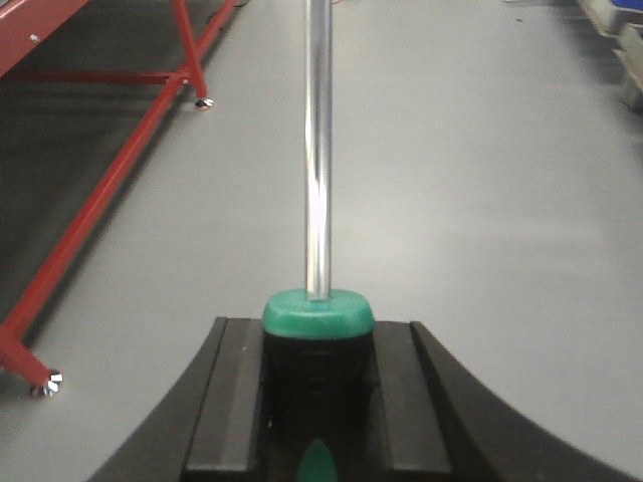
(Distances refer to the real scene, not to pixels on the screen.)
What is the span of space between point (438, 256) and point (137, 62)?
1.958 m

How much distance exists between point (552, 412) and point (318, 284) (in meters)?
1.291

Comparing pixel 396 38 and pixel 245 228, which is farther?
pixel 396 38

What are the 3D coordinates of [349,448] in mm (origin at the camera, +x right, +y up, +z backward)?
(6, -46, -103)

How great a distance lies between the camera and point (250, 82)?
236.6 centimetres

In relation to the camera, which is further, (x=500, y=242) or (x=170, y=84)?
(x=170, y=84)

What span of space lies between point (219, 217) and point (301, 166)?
34.5 centimetres

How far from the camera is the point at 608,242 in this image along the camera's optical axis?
1.547m

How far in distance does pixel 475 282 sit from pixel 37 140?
1864 mm

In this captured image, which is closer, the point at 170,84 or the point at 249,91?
the point at 170,84

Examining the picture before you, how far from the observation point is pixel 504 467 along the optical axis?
6.7 cm

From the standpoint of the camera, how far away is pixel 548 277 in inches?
57.76

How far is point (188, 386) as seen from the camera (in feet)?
0.308

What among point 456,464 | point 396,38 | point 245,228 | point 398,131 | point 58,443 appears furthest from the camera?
point 396,38

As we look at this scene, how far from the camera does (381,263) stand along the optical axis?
153.9 centimetres

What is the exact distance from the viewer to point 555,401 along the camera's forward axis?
1214 millimetres

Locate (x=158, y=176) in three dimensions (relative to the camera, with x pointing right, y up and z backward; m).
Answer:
(-0.621, 0.185, -1.907)

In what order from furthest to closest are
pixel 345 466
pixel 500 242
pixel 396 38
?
1. pixel 396 38
2. pixel 500 242
3. pixel 345 466

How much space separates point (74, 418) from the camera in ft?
4.081

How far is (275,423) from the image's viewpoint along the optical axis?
10.5 centimetres

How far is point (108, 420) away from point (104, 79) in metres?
1.581

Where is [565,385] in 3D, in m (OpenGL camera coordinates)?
(0.606, -0.399, -1.240)

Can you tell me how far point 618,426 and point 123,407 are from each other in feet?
3.921
